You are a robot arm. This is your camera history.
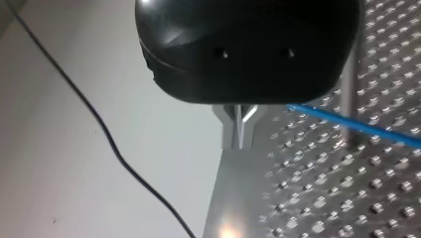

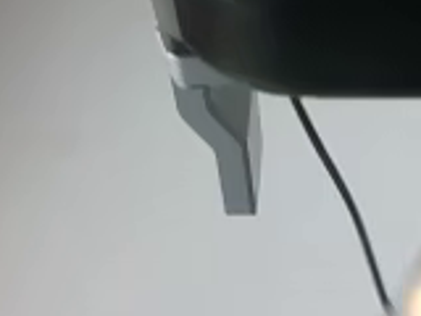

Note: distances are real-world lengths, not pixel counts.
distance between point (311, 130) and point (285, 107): 2.9 cm
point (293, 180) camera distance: 39.4 cm
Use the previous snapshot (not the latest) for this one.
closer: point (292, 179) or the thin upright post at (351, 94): the thin upright post at (351, 94)
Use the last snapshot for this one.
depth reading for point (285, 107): 41.2 cm
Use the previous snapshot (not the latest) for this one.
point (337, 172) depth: 25.3 cm
